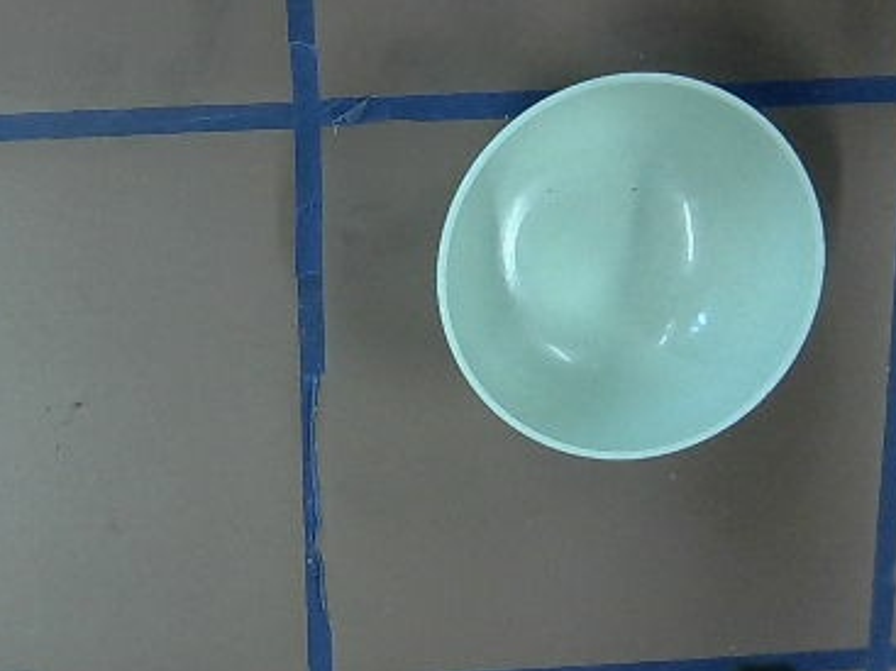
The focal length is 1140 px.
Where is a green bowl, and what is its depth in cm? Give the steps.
Position in the image: (633, 272)
Endpoints: (631, 74), (631, 457)
Span in the image = 457 - 74 = 383 px
Real span ≈ 13.6 cm
Depth = focal length × real span / span in the image = 1140 × 13.6 / 383 = 40.5 cm
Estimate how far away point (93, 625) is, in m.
0.47
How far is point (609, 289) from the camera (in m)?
0.45
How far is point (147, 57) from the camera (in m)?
0.43
